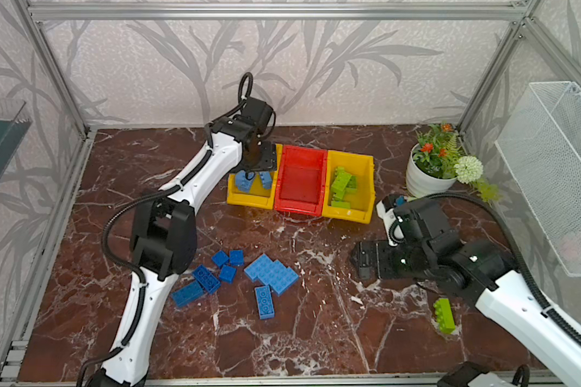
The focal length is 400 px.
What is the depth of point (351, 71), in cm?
112.9
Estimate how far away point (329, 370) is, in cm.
80.0
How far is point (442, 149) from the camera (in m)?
0.969
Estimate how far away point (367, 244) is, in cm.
70.6
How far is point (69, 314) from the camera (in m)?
0.876
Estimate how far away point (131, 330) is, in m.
0.638
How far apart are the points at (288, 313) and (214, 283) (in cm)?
17.6
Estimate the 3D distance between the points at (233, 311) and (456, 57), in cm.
88.2
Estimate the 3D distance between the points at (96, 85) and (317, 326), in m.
0.872
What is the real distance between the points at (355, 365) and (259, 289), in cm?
24.6
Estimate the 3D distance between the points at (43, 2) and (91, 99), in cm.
30.2
